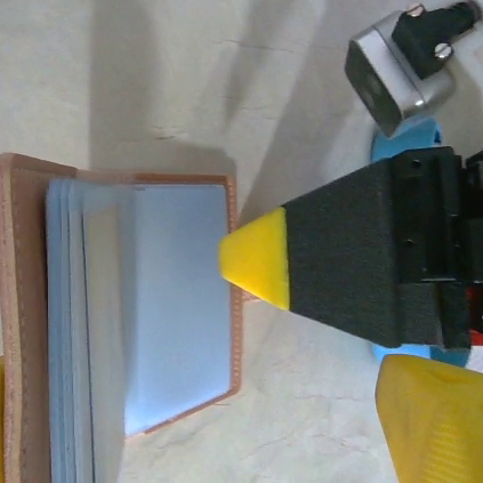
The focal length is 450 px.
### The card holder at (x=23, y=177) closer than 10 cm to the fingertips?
yes

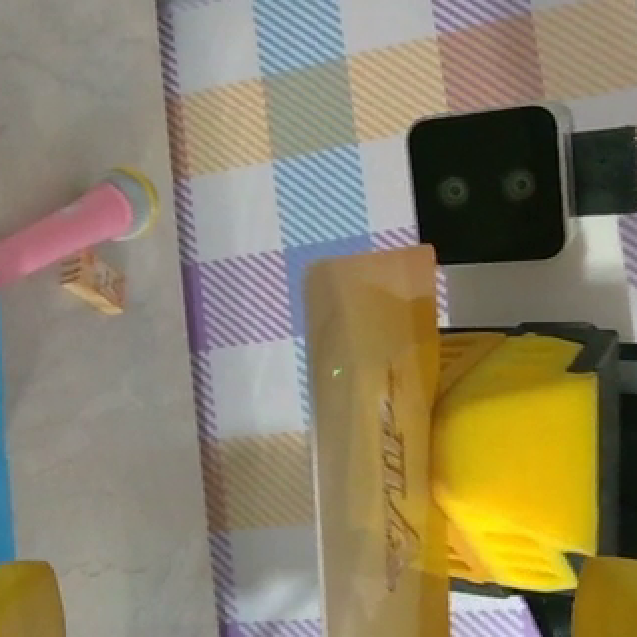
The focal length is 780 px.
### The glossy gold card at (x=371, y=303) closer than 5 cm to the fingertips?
yes

